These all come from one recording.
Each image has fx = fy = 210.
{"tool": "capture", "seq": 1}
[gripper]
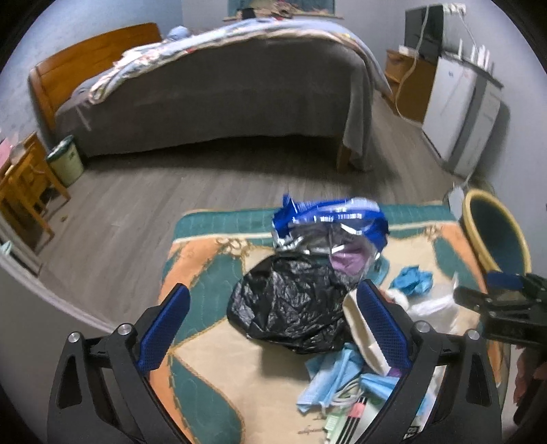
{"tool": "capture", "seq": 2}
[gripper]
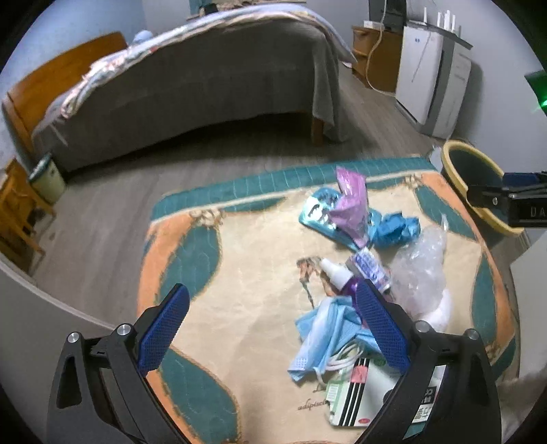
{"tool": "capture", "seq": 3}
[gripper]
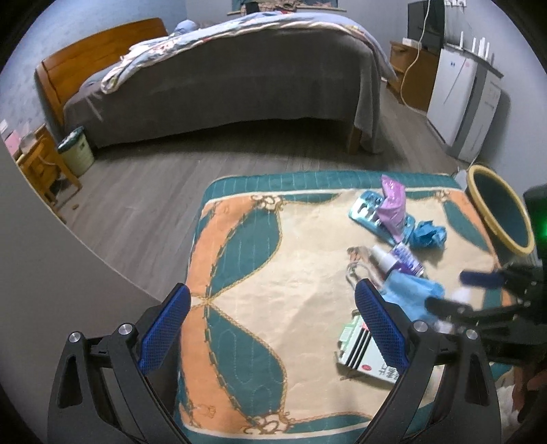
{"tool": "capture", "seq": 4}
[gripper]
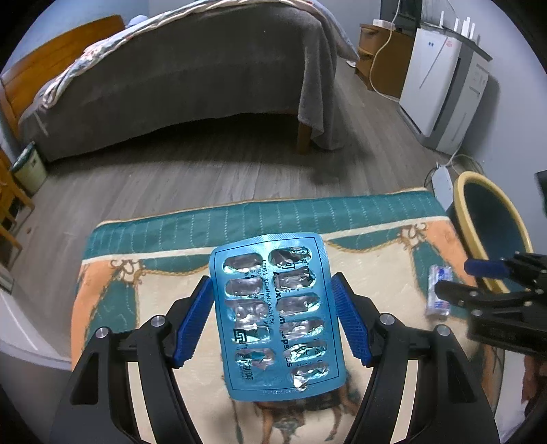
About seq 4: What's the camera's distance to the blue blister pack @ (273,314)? 4.1 inches
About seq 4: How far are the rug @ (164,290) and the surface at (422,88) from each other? 45.9 inches
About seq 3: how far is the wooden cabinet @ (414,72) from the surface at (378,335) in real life 66.5 inches
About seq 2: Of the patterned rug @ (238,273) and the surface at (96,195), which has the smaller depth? the patterned rug @ (238,273)
